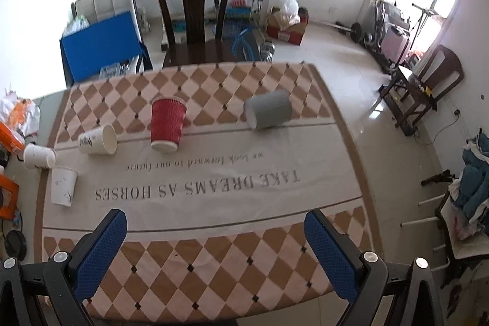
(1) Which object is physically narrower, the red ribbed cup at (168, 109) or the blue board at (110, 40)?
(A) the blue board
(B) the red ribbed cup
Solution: (B) the red ribbed cup
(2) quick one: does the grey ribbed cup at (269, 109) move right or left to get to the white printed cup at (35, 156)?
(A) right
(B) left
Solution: (B) left
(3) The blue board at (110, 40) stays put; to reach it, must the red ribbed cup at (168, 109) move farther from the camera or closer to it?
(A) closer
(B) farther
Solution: (B) farther
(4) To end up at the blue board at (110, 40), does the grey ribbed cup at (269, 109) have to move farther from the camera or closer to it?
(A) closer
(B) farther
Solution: (B) farther
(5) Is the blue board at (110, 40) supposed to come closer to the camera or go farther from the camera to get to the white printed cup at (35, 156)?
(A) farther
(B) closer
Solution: (B) closer
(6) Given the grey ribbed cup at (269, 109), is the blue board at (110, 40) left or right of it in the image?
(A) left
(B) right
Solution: (A) left
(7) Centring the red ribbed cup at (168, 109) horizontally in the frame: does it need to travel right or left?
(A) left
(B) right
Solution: (B) right
